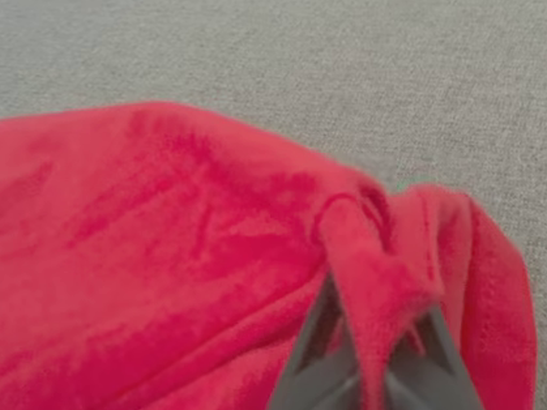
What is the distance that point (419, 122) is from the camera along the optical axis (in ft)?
0.696

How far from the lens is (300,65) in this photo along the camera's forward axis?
0.827 ft

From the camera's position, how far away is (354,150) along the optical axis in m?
0.206

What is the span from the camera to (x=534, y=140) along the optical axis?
0.638ft

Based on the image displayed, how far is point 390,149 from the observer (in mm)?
204

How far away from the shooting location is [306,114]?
0.750ft

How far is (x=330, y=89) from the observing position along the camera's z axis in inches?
9.32
